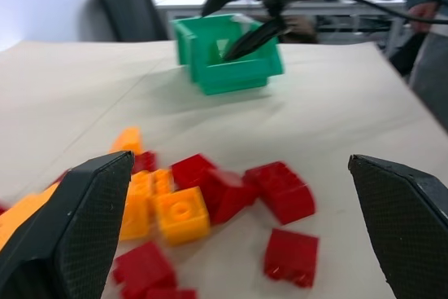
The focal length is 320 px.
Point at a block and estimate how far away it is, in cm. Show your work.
Location: (283, 191)
Endpoints: (261, 166), (304, 217)
Span in pixels = √((304 - 261)² + (217 - 166)²) = 67 px
True span ≈ 5.1 cm
Depth = focal length × true span / span in pixels = 320 × 5.1 / 67 = 24.4 cm
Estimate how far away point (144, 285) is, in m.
0.180
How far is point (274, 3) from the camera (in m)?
0.352
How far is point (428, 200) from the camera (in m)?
0.069
